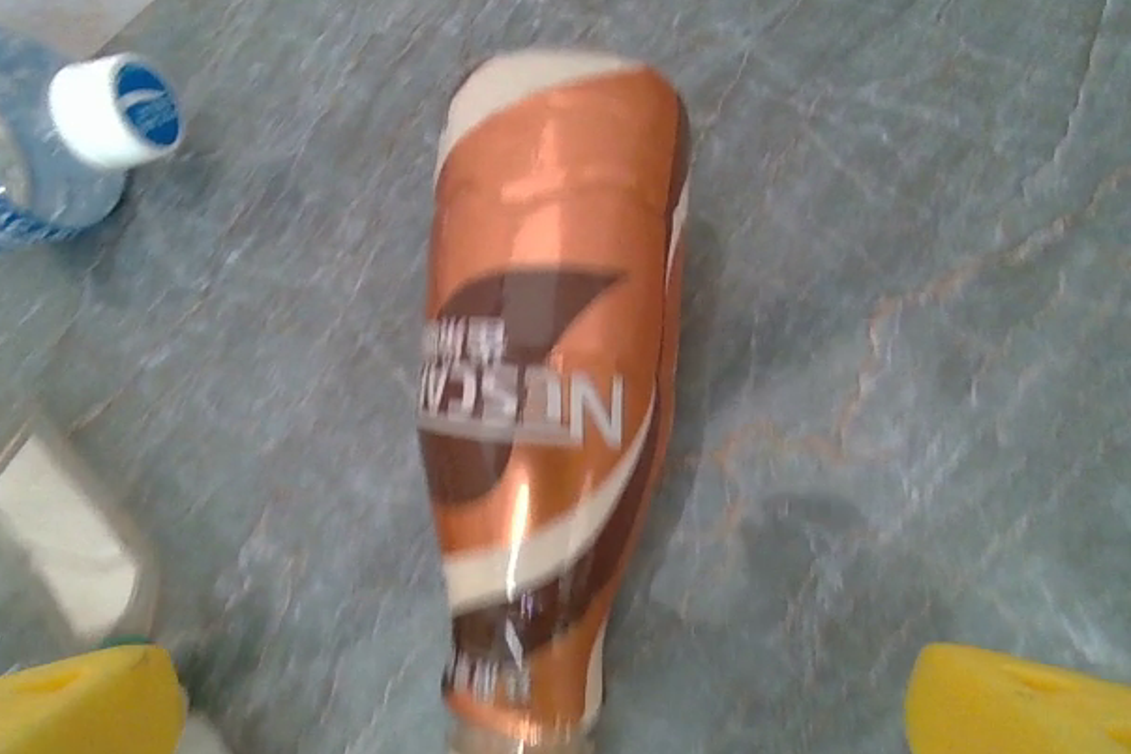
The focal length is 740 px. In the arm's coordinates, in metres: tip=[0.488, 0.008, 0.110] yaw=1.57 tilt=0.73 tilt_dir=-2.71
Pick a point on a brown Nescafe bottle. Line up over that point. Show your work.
Brown Nescafe bottle: pixel (541, 411)
Spot straight below the gripper: (672, 619)
Error right in the image ≈ -0.012 m
Error up in the image ≈ 0.041 m
Image right, in the arm's axes = (cos(yaw), sin(yaw)) = (cos(1.57), sin(1.57)) = (0.001, 1.000)
Image up, in the arm's axes = (-sin(yaw), cos(yaw)) = (-1.000, 0.001)
Move = error right × image right + error up × image up = -0.012 × (0.001, 1.000) + 0.041 × (-1.000, 0.001) = (-0.041, -0.012) m
Goal = tip + move = (0.488, 0.008) + (-0.041, -0.012) = (0.447, -0.004) m
Distance to move = √((-0.041)² + (-0.012)²) = 0.043 m
Lined up before moving (within 0.02 m)? 0.043 ≥ 0.02, so no
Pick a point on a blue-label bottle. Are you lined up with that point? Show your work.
Blue-label bottle: pixel (15, 137)
Spot straight below the gripper: (672, 619)
Error right in the image ≈ -0.179 m
Error up in the image ≈ 0.135 m
Image right, in the arm's axes = (cos(yaw), sin(yaw)) = (cos(1.57), sin(1.57)) = (0.001, 1.000)
Image up, in the arm's axes = (-sin(yaw), cos(yaw)) = (-1.000, 0.001)
Move = error right × image right + error up × image up = -0.179 × (0.001, 1.000) + 0.135 × (-1.000, 0.001) = (-0.135, -0.179) m
Goal = tip + move = (0.488, 0.008) + (-0.135, -0.179) = (0.353, -0.171) m
Distance to move = √((-0.135)² + (-0.179)²) = 0.224 m
Lined up (within 0.02 m)? 0.224 ≥ 0.02, so no
